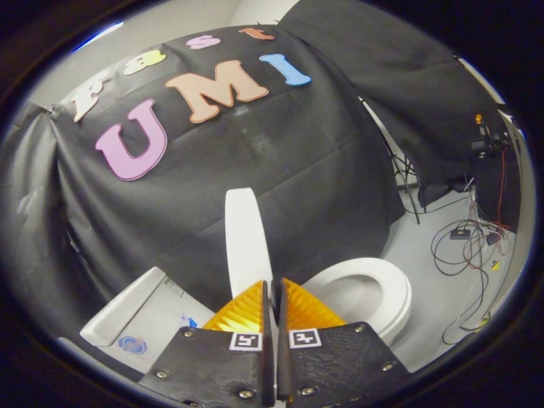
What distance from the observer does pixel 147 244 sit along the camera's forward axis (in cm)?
56.5

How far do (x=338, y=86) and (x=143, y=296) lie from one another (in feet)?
3.960

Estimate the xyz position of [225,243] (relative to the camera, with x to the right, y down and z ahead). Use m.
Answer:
(-0.166, 0.159, 0.629)

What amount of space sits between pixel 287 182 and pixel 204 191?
11.90 inches

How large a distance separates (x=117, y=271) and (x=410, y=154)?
1.558 m

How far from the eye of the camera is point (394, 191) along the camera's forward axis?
90.7 cm

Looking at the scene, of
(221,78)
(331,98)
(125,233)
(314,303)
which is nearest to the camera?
(314,303)

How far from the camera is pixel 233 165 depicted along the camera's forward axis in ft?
2.123

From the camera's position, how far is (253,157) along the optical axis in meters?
0.663

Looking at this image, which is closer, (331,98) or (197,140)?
(197,140)

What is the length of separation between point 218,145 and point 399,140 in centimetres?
96.7

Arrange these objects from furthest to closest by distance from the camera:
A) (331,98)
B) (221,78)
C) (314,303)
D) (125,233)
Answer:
(331,98)
(221,78)
(125,233)
(314,303)

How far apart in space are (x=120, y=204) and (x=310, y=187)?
749 mm

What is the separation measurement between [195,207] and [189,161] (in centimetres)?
19.0

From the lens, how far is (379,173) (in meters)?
0.815

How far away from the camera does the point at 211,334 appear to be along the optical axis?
0.062 m

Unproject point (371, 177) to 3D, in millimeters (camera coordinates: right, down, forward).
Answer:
(474, -148, 790)

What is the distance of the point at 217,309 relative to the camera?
614 mm

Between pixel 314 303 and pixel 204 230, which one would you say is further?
pixel 204 230

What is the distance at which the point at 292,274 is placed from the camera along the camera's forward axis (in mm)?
675

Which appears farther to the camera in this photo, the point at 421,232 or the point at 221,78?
the point at 421,232

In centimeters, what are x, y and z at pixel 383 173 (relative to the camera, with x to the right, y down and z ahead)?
(57.5, -18.9, 82.8)

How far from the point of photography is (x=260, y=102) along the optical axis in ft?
2.208
